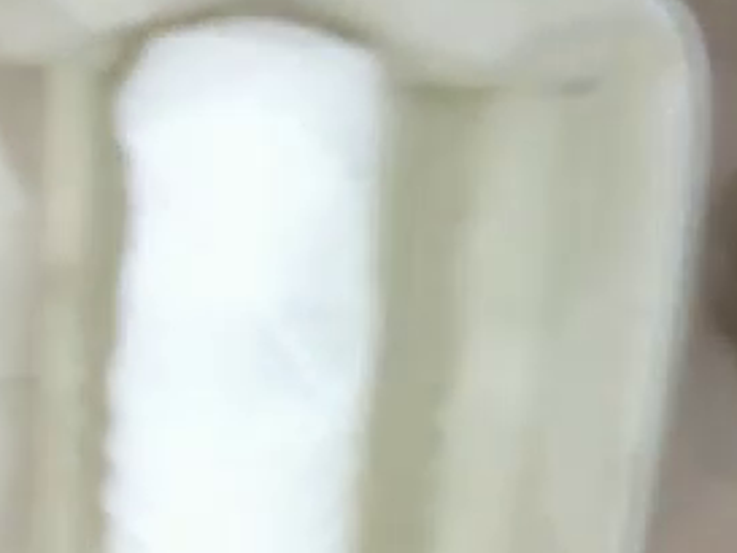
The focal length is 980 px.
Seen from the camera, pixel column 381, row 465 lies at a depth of 37.0 centimeters.
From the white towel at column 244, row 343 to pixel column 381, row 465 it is 10.2 centimeters.
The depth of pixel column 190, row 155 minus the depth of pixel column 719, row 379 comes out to -8.4 centimeters.
